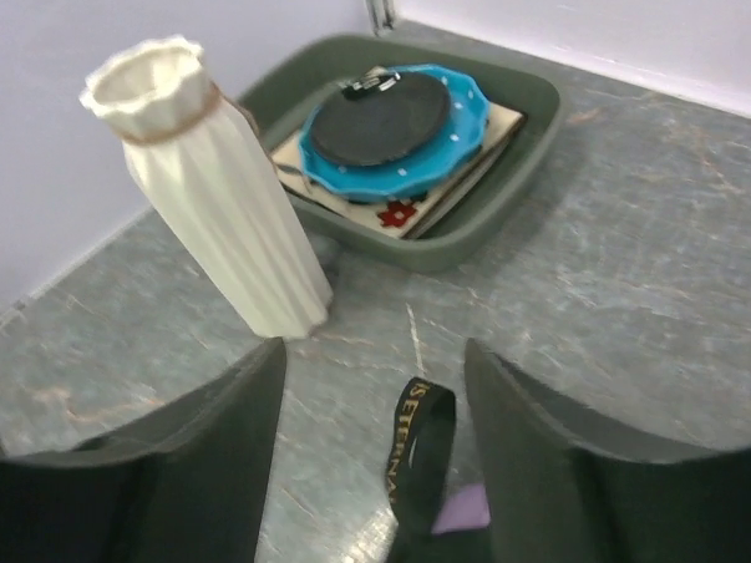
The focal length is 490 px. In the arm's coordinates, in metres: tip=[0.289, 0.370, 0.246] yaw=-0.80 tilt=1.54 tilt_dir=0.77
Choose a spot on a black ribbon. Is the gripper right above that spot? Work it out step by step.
Black ribbon: pixel (426, 557)
Where the gripper would land: (444, 520)
Gap right in the image: about -0.011 m
Gap up in the image: about -0.024 m
Image right, in the arm's axes = (cos(yaw), sin(yaw)) = (cos(-0.80), sin(-0.80)) = (0.697, -0.717)
Image up, in the arm's axes = (-sin(yaw), cos(yaw)) = (0.717, 0.697)
Move = gap right * image right + gap up * image up = -0.011 * (0.697, -0.717) + (-0.024) * (0.717, 0.697) = (-0.025, -0.009) m
Goal = tip + move = (0.289, 0.370) + (-0.025, -0.009) = (0.264, 0.361) m
Distance to move = sqrt((-0.025)^2 + (-0.009)^2) = 0.027 m
Lined up (within 0.02 m)? 0.027 >= 0.02, so no
